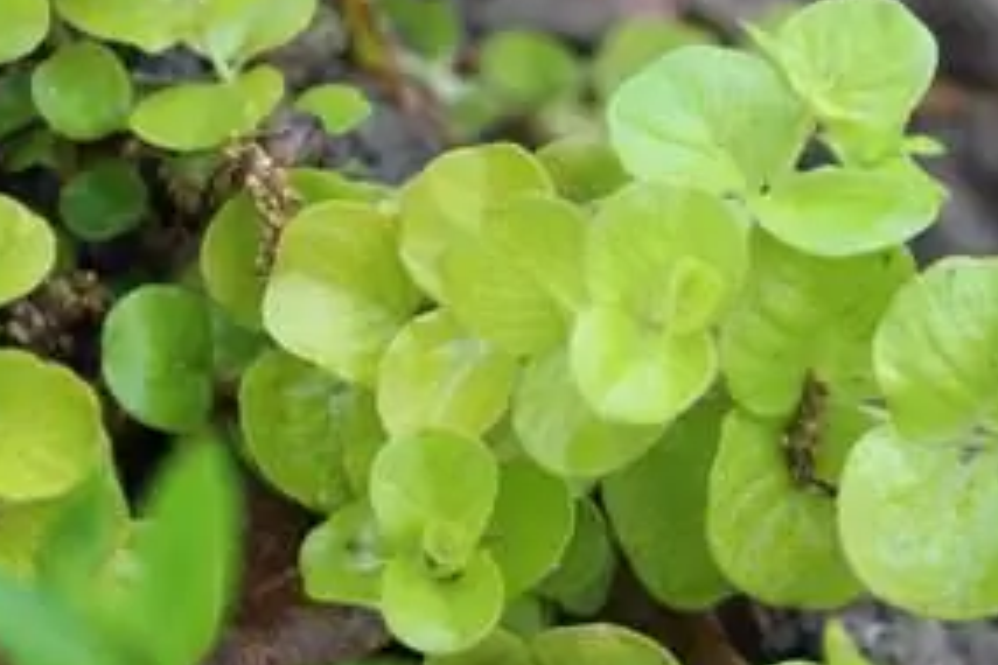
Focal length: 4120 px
Could you tell me whether the round leaf near column 709, row 120 would fit into a gap 3 cm wide?
(a) Yes
(b) No
(a) Yes
Estimate the camera's range to the round leaf near column 709, row 120.
(a) 72 cm
(b) 36 cm
(b) 36 cm
